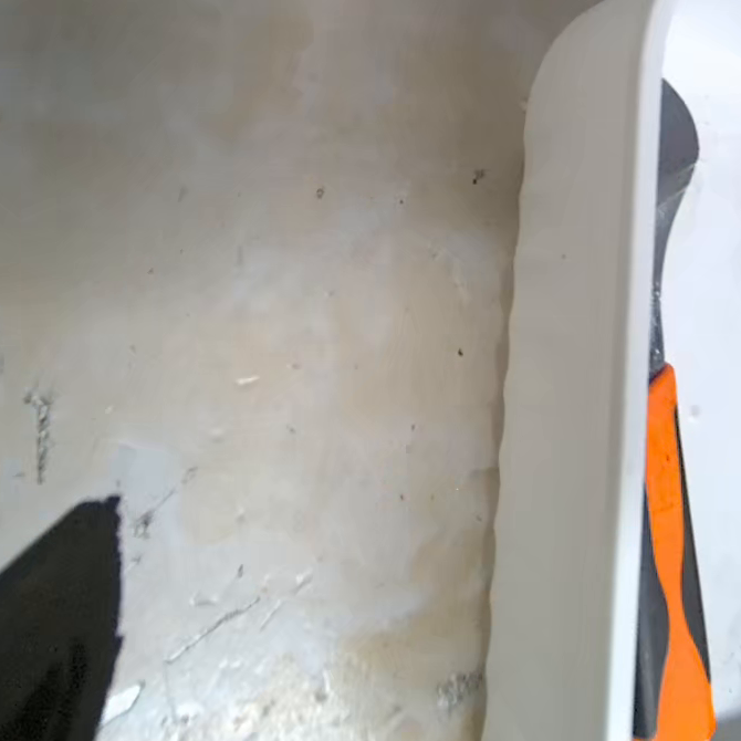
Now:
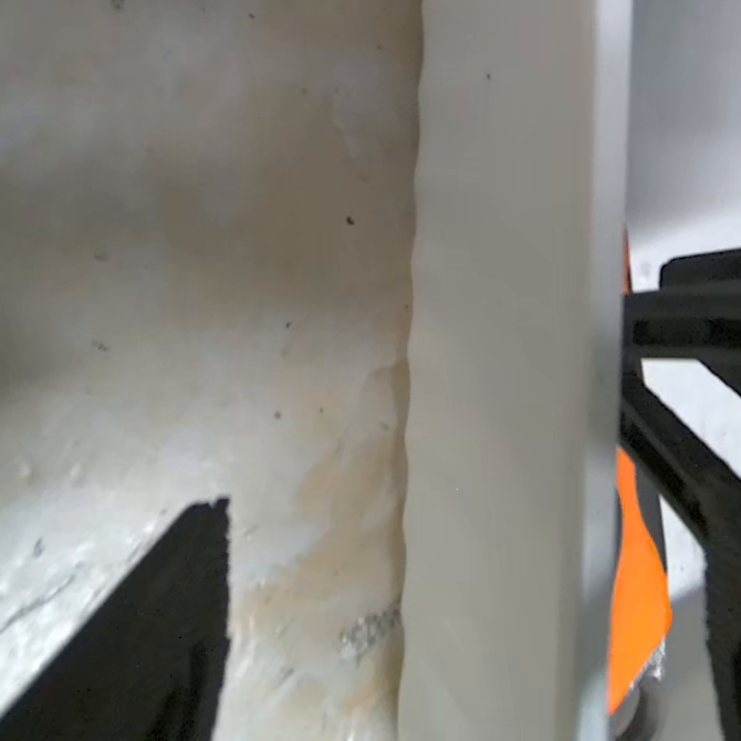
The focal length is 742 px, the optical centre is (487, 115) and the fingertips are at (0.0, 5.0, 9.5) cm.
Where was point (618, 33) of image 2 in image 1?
[648, 243]
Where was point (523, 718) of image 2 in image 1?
out of view
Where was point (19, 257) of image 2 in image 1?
[247, 362]
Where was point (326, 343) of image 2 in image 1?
[439, 445]
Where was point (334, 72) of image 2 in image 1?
[454, 241]
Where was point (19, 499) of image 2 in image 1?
[232, 533]
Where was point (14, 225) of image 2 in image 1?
[247, 340]
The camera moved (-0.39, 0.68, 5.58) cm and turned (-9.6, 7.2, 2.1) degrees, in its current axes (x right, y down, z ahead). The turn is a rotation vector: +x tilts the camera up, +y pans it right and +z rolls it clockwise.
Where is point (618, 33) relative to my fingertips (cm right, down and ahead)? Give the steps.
Match in image 1: (648, 243)
Lens distortion: small, but non-square pixels can throw off triangulation
Estimated depth ≈ 9.1 cm
Right of the camera = (x - centre x) × depth / focal length = (618 - 487) × 9.1 / 742 = 1.6 cm
Down from the camera = (y - centre y) × depth / focal length = (33 - 115) × 9.1 / 742 = -1.0 cm
From the fingertips = (right, down, depth) - fingertips = (1.6, -1.0, 9.1) - (0.0, 5.0, 9.5) = (1.6, -6.0, -0.4) cm
Between the fingers? no
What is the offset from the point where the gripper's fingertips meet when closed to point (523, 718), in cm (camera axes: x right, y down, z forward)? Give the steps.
Match in image 1: out of view, so can't triangulate
Estimated depth ≈ 10.0 cm
Right of the camera ≈ 0.5 cm
Down from the camera ≈ 7.6 cm
From the fingertips = (right, down, depth) - fingertips = (0.5, 7.6, 10.0) - (0.0, 5.0, 9.5) = (0.5, 2.6, 0.5) cm
Between the fingers? no
